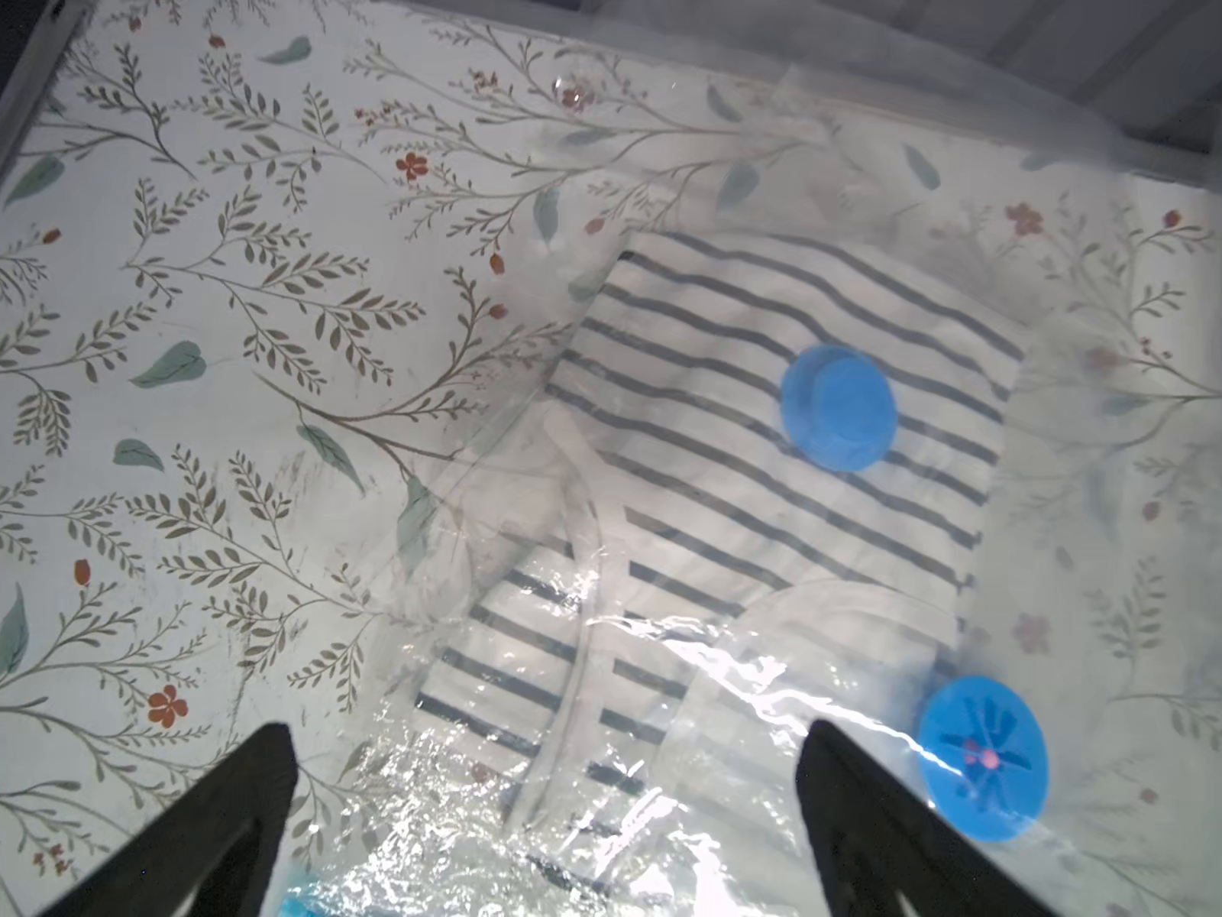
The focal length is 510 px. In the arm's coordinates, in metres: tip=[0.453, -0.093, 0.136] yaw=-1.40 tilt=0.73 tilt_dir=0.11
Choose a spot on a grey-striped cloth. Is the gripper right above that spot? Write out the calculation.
Grey-striped cloth: pixel (567, 676)
Going straight down, the gripper lands at: (529, 670)
Error right in the picture ~ 0.016 m
Error up in the picture ~ -0.003 m
Picture right, in the arm's axes = (cos(yaw), sin(yaw)) = (cos(-1.40), sin(-1.40)) = (0.170, -0.985)
Picture up, in the arm's axes = (-sin(yaw), cos(yaw)) = (0.985, 0.170)
Move = error right * picture right + error up * picture up = 0.016 * (0.170, -0.985) + (-0.003) * (0.985, 0.170) = (0.000, -0.016) m
Goal = tip + move = (0.453, -0.093) + (0.000, -0.016) = (0.453, -0.109) m
Distance to move = sqrt(0.000**2 + (-0.016)**2) = 0.016 m
Lined up (within 0.02 m)? 0.016 < 0.02, so yes
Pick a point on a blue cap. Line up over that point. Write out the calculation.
Blue cap: pixel (842, 418)
Going straight down, the gripper lands at: (529, 670)
Error right in the picture ~ 0.135 m
Error up in the picture ~ 0.096 m
Picture right, in the arm's axes = (cos(yaw), sin(yaw)) = (cos(-1.40), sin(-1.40)) = (0.170, -0.985)
Picture up, in the arm's axes = (-sin(yaw), cos(yaw)) = (0.985, 0.170)
Move = error right * picture right + error up * picture up = 0.135 * (0.170, -0.985) + 0.096 * (0.985, 0.170) = (0.118, -0.117) m
Goal = tip + move = (0.453, -0.093) + (0.118, -0.117) = (0.571, -0.210) m
Distance to move = sqrt(0.118**2 + (-0.117)**2) = 0.166 m
Lined up already (within 0.02 m)? 0.166 >= 0.02, so no
